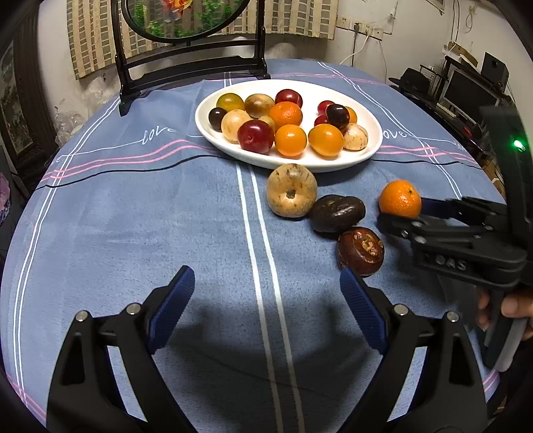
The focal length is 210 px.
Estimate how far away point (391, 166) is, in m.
0.230
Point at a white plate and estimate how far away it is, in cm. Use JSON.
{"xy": [313, 94], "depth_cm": 32.0}
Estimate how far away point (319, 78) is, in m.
0.429
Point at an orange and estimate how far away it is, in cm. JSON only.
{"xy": [400, 199], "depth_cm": 15.7}
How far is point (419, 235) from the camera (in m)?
0.110
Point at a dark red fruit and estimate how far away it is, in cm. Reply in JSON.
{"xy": [256, 134], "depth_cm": 19.6}
